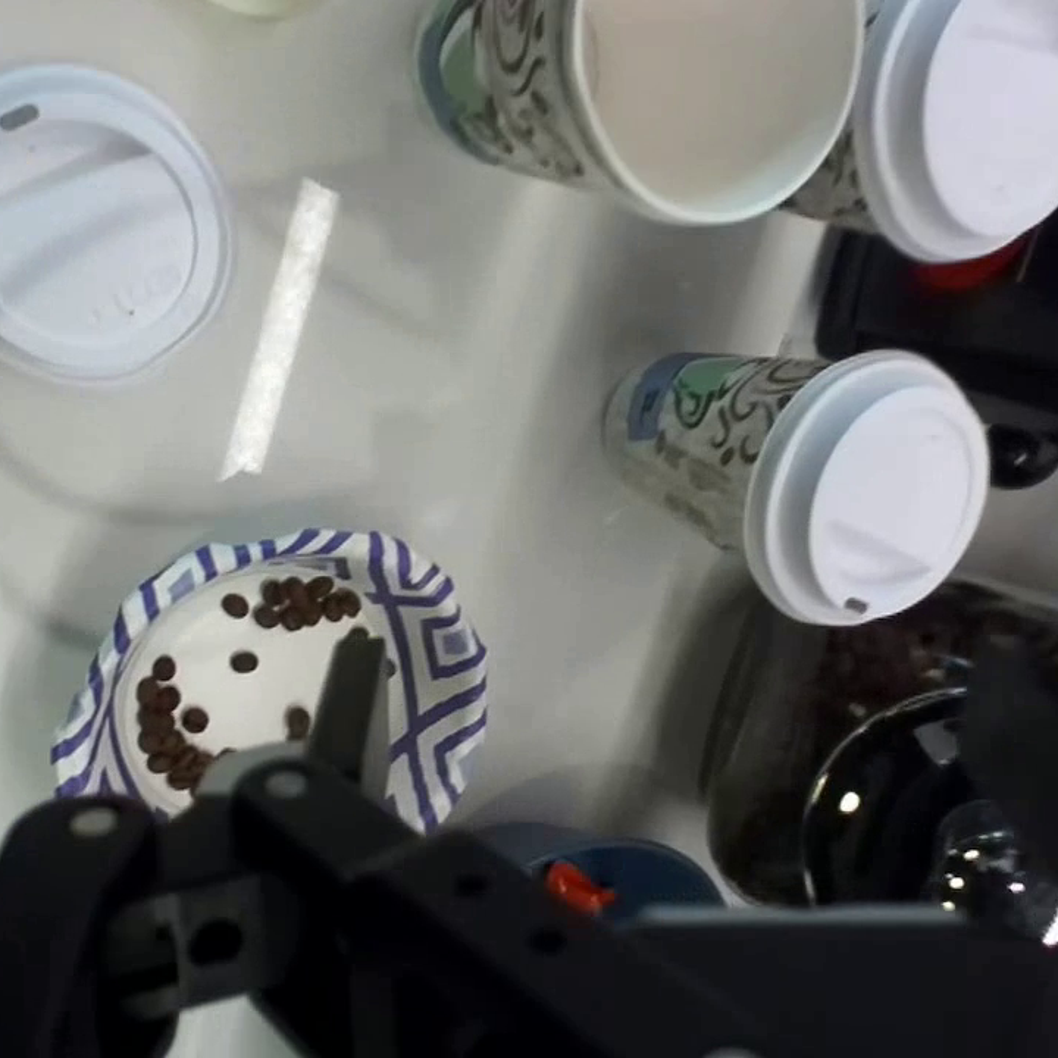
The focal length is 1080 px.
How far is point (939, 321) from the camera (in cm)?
41.7
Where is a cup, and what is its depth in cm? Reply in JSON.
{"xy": [666, 105], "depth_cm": 29.4}
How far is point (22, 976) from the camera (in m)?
0.088
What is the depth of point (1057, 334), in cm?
37.5
